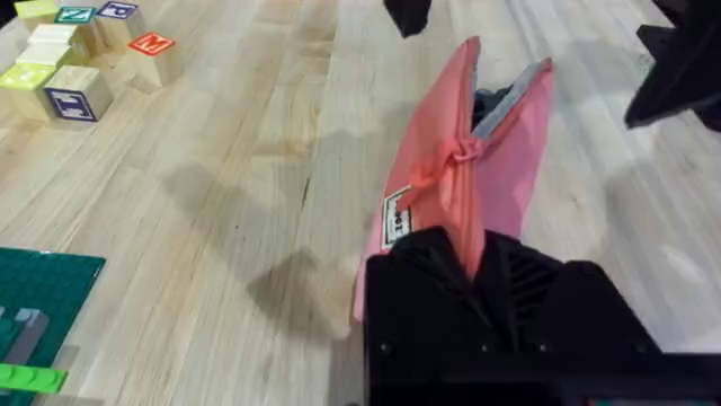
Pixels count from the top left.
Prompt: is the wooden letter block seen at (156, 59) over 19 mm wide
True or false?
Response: true

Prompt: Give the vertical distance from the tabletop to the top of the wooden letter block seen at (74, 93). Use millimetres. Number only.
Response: 30

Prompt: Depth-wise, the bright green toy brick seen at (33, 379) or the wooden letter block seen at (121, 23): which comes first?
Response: bright green toy brick

